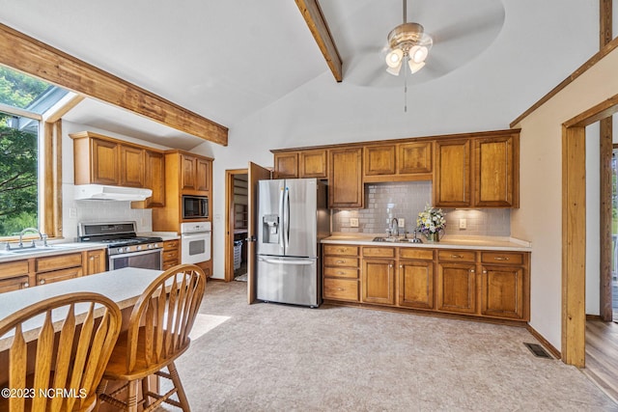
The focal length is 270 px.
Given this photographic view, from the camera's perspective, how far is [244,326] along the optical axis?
3074 millimetres

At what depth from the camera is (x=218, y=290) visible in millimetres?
4418

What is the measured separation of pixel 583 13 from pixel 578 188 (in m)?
2.22

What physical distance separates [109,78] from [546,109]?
4563 mm

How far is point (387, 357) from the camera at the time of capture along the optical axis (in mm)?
2438

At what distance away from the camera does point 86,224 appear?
371 centimetres

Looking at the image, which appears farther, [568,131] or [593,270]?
[593,270]

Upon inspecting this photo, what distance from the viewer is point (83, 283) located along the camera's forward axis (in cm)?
167

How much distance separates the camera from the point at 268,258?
3.79m

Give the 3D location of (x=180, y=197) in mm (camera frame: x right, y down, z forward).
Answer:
(-2115, -143, 4426)

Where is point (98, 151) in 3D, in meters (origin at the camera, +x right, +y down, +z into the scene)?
(-2.84, -0.73, 3.64)

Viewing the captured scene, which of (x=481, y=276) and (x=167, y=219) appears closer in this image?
(x=481, y=276)

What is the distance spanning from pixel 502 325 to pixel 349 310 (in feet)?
5.75

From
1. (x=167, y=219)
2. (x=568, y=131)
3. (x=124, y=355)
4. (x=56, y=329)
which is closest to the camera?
(x=56, y=329)

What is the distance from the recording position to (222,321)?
10.5 feet

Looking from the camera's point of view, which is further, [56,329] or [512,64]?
[512,64]

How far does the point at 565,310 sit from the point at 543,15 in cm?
322

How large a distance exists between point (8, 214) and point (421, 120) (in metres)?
5.37

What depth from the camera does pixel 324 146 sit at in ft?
13.0

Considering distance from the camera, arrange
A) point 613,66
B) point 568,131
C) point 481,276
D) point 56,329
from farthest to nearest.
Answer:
1. point 481,276
2. point 568,131
3. point 613,66
4. point 56,329

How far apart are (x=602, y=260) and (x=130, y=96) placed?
590 cm

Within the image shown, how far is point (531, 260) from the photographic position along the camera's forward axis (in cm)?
293

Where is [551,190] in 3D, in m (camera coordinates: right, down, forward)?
(2.30, -0.15, 2.55)
